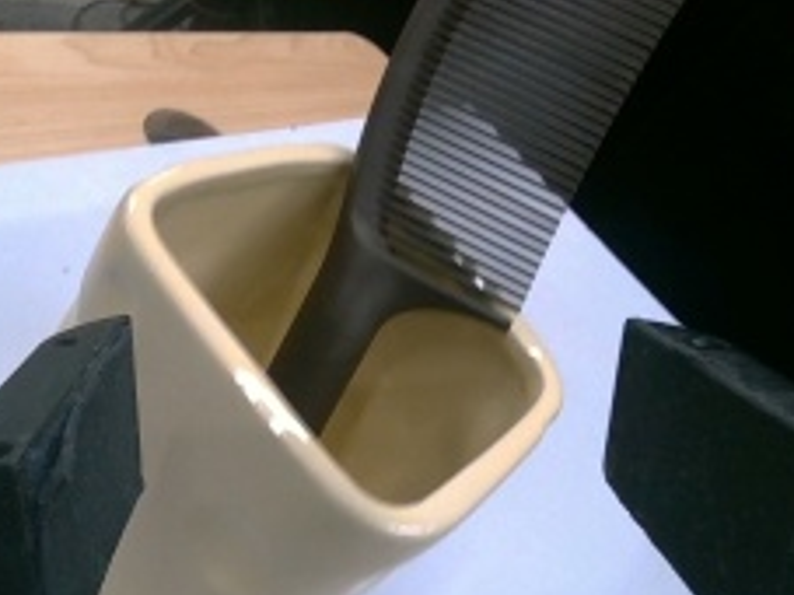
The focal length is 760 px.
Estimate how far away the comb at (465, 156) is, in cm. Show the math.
Real size ≈ 4.7 cm
Opposite edges: (372, 105), (564, 211)
Size in the image = √((564 - 372)² + (211 - 105)²) = 219 px
Depth = focal length · real size / size in the image = 760 · 4.7 / 219 = 16.3 cm
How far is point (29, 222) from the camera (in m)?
0.27
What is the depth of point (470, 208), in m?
0.16
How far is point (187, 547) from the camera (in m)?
0.14
